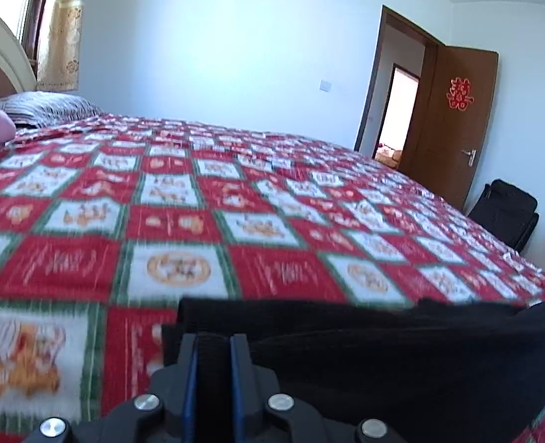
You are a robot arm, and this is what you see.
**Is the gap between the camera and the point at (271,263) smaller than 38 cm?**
Yes

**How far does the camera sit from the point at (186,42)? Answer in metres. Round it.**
Roughly 1.98 m

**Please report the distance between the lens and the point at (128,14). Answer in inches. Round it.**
Roughly 68 in

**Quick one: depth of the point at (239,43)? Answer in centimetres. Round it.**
Roughly 211 cm

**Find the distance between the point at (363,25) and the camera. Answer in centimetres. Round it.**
Roughly 229 cm

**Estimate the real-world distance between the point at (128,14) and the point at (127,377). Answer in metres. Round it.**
Roughly 2.49 m

